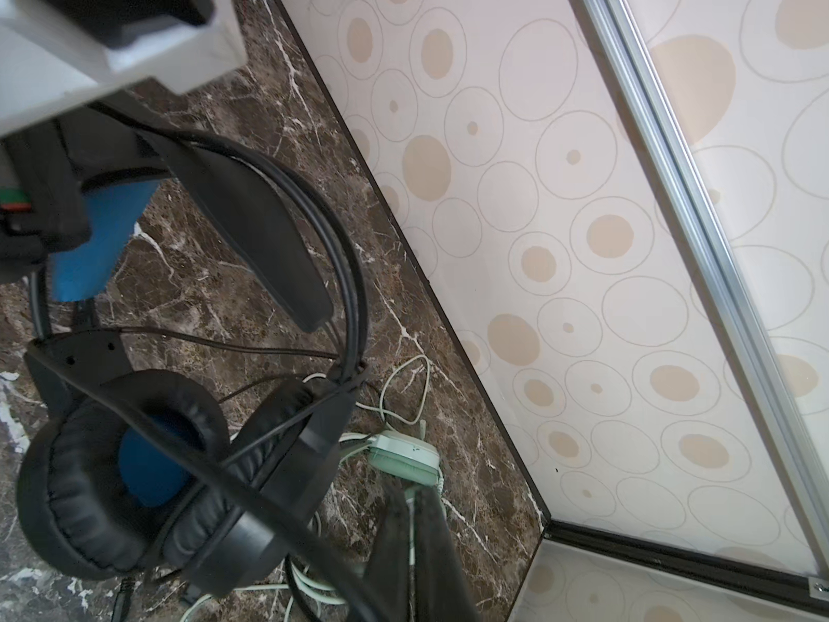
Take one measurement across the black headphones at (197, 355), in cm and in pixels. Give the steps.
Actual span ~ 17.5 cm
Endpoints: (29, 345), (364, 366)
Span in the image = sqrt((364 - 29)**2 + (366 - 345)**2) = 336 px
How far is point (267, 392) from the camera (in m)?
0.461
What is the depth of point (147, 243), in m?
0.418
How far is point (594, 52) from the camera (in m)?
0.404
